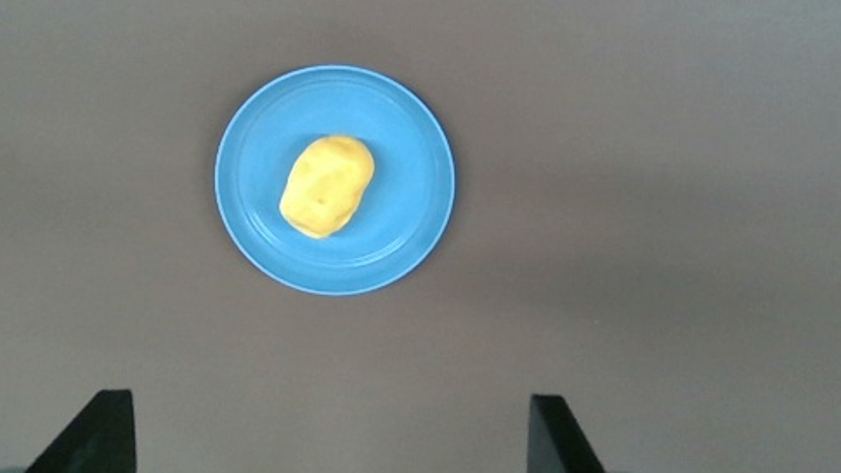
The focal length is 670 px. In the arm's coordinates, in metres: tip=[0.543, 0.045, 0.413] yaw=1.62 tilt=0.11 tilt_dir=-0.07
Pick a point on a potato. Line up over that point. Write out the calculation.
Potato: at (333, 170)
Going straight down, the gripper lands at: (370, 125)
Error right in the image ≈ -0.028 m
Error up in the image ≈ -0.029 m
Image right, in the arm's axes = (cos(yaw), sin(yaw)) = (cos(1.62), sin(1.62)) = (-0.049, 0.999)
Image up, in the arm's axes = (-sin(yaw), cos(yaw)) = (-0.999, -0.049)
Move = error right * image right + error up * image up = -0.028 * (-0.049, 0.999) + (-0.029) * (-0.999, -0.049) = (0.030, -0.027) m
New position = tip + move = (0.543, 0.045) + (0.030, -0.027) = (0.573, 0.018) m
Distance to move = sqrt(0.030^2 + (-0.027)^2) = 0.040 m
Lined up already (within 0.02 m)? 0.040 >= 0.02, so no
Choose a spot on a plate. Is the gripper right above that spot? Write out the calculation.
Plate: at (396, 229)
Going straight down, the gripper lands at: (370, 125)
Error right in the image ≈ 0.020 m
Error up in the image ≈ -0.092 m
Image right, in the arm's axes = (cos(yaw), sin(yaw)) = (cos(1.62), sin(1.62)) = (-0.049, 0.999)
Image up, in the arm's axes = (-sin(yaw), cos(yaw)) = (-0.999, -0.049)
Move = error right * image right + error up * image up = 0.020 * (-0.049, 0.999) + (-0.092) * (-0.999, -0.049) = (0.091, 0.024) m
New position = tip + move = (0.543, 0.045) + (0.091, 0.024) = (0.634, 0.069) m
Distance to move = sqrt(0.091^2 + 0.024^2) = 0.094 m
Lined up (within 0.02 m)? 0.094 >= 0.02, so no
